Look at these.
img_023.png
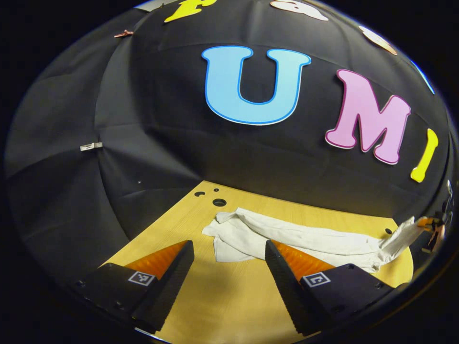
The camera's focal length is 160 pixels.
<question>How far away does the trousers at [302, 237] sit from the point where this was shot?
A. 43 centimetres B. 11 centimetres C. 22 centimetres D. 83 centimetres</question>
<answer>A</answer>
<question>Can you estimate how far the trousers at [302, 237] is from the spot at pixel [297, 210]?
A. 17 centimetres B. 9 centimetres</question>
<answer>A</answer>
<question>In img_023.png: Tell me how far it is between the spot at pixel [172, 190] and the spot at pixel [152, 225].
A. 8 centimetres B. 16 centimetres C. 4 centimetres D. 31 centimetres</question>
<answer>D</answer>
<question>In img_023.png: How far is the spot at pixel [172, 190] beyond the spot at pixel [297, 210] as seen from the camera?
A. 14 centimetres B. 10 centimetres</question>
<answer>A</answer>
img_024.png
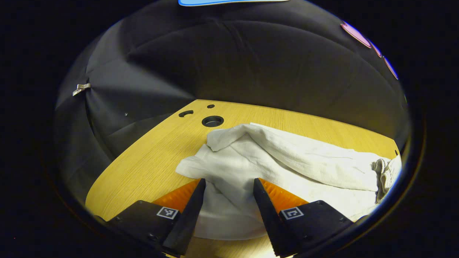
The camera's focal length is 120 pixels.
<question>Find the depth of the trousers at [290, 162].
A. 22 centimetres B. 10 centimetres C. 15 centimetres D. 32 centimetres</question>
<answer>C</answer>
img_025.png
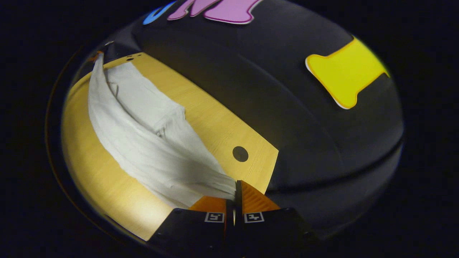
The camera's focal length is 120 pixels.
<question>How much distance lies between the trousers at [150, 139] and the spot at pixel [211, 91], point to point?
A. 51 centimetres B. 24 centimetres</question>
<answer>B</answer>
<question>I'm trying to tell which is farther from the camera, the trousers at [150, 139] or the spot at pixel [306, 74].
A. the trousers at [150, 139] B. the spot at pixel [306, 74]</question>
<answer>A</answer>
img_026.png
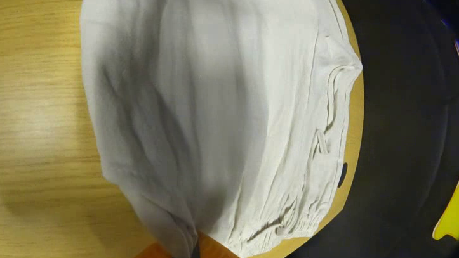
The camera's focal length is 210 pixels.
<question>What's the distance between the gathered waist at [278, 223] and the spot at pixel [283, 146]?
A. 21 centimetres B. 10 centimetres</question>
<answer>B</answer>
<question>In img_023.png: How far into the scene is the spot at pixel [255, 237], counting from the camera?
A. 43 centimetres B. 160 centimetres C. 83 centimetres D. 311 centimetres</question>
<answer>A</answer>
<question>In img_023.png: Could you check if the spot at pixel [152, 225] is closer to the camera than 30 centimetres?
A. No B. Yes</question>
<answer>A</answer>
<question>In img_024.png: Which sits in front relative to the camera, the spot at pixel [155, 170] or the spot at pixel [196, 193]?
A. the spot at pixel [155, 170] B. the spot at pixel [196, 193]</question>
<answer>B</answer>
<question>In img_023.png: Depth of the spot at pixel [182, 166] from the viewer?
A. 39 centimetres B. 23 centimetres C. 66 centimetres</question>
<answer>C</answer>
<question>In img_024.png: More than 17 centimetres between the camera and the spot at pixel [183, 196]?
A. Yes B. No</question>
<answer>B</answer>
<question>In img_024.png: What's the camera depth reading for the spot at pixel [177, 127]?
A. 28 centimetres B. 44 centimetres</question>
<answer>A</answer>
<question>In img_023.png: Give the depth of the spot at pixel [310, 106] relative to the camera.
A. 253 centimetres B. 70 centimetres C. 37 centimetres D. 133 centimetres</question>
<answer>C</answer>
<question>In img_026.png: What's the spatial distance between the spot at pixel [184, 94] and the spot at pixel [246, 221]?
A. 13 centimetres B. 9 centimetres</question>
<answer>A</answer>
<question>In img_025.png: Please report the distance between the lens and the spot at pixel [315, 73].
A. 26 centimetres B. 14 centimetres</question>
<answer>B</answer>
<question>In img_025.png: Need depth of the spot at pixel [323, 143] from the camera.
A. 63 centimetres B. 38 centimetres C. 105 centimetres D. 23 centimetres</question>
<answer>D</answer>
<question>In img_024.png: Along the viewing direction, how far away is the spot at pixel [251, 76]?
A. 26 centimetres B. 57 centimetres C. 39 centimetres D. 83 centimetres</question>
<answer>A</answer>
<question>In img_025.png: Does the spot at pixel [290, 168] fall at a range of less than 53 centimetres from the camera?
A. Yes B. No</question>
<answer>A</answer>
